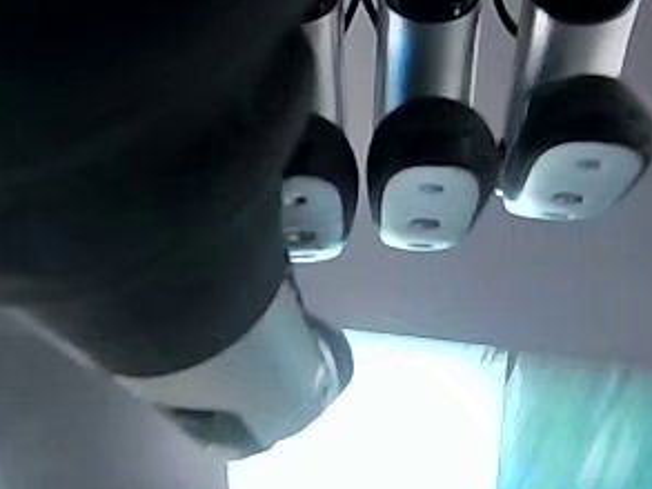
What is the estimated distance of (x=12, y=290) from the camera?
72 millimetres

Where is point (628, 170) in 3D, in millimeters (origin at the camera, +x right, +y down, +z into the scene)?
(51, -12, 114)

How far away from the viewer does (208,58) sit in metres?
0.061

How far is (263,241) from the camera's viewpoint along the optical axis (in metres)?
0.081

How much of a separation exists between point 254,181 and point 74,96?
2.1 cm

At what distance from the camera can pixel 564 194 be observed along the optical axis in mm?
125

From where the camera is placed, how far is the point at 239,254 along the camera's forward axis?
0.078m

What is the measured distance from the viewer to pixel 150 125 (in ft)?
0.202

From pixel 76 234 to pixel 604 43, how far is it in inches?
3.31

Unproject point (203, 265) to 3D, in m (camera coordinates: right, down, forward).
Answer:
(-0.014, 0.002, 0.076)

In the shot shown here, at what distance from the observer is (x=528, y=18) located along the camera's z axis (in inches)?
4.30

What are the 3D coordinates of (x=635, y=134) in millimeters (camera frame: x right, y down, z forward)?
(50, -18, 109)

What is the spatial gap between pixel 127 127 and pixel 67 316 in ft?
0.091

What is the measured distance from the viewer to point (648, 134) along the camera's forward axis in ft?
0.364

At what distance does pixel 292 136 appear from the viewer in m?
0.075
